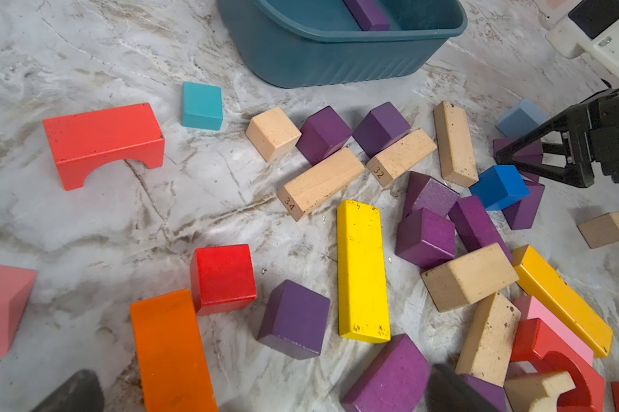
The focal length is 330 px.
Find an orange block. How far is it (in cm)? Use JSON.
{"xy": [181, 406], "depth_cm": 14.1}
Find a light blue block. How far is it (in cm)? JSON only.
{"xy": [200, 95], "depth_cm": 23.4}
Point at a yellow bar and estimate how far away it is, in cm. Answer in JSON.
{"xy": [541, 281], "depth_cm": 26.4}
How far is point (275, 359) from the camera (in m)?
0.19
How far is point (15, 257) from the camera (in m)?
0.17
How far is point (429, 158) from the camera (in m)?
0.31
